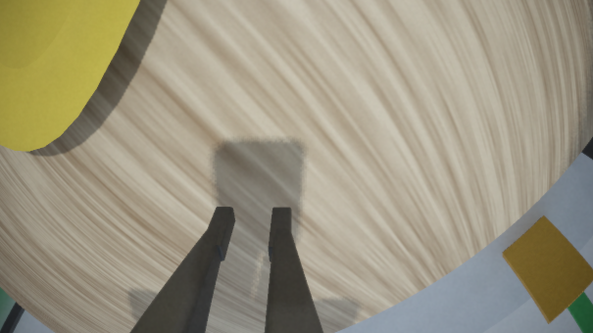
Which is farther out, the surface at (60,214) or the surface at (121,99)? The surface at (60,214)
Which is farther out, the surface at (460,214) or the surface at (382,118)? The surface at (460,214)
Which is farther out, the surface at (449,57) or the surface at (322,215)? The surface at (322,215)
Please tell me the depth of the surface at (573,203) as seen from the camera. 127.7 cm
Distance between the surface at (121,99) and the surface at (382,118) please 10.6 cm
